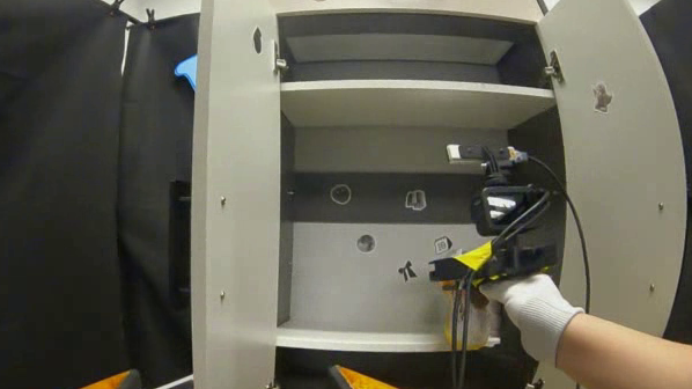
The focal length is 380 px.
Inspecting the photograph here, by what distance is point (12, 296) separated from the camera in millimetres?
509

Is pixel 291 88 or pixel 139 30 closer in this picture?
pixel 291 88

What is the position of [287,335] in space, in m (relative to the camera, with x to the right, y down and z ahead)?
(-0.079, 0.239, 0.514)

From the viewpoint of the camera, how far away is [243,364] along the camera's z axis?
34.8 cm

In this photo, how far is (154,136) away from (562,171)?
991mm

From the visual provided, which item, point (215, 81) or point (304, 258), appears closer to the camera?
point (215, 81)

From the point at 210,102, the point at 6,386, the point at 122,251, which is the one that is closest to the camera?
the point at 210,102

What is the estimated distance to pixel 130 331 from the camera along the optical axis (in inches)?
33.85

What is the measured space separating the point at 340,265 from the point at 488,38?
0.58 m

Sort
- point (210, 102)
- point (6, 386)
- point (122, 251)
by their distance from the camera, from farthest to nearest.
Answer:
1. point (122, 251)
2. point (6, 386)
3. point (210, 102)

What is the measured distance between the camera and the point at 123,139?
922mm

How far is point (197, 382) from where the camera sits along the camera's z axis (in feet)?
0.85

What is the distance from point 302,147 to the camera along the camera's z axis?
0.72 meters

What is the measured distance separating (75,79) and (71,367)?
2.833 feet

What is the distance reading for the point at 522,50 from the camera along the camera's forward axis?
621 millimetres

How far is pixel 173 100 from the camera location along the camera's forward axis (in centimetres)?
95.6

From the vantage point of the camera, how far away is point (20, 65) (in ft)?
1.82

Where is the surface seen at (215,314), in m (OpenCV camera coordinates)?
(-0.105, 0.114, 0.279)

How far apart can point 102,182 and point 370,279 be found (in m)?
0.74

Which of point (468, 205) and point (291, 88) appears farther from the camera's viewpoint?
point (468, 205)

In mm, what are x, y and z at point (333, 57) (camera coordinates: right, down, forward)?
(-11, -323, 727)

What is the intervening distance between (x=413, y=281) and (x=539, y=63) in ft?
1.73

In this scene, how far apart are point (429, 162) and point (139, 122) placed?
2.636 ft
